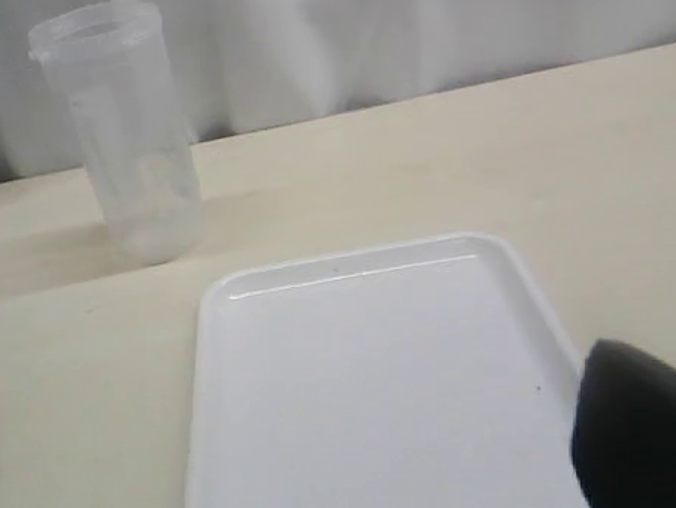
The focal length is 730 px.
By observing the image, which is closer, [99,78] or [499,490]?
[499,490]

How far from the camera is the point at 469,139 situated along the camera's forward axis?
1.978 ft

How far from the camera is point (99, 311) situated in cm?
47.3

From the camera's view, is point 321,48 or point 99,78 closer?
point 99,78

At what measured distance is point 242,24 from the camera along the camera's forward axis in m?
0.625

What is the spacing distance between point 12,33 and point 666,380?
2.040 feet

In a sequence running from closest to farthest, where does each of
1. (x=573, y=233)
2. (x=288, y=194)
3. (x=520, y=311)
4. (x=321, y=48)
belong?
(x=520, y=311)
(x=573, y=233)
(x=288, y=194)
(x=321, y=48)

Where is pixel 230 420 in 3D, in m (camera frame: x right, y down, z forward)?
(-0.055, 0.084, 0.375)

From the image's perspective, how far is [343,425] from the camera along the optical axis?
36.2 cm

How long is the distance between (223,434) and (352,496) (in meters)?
0.077

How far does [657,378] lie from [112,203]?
44.5 centimetres

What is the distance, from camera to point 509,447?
0.338m

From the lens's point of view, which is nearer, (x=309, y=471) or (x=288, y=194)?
(x=309, y=471)

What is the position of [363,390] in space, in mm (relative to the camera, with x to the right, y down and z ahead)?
(13, 69, 379)

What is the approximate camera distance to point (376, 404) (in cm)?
37.0

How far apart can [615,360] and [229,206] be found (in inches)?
19.12

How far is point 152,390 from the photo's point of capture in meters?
0.402

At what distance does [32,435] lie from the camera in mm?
386

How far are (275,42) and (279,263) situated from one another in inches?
10.14

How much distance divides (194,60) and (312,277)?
0.898 feet

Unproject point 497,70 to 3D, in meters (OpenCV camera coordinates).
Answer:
(0.149, -0.172, 0.697)

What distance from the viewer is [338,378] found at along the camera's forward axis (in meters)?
0.389

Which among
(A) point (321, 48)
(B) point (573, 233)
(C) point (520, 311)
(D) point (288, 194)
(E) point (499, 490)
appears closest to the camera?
(E) point (499, 490)
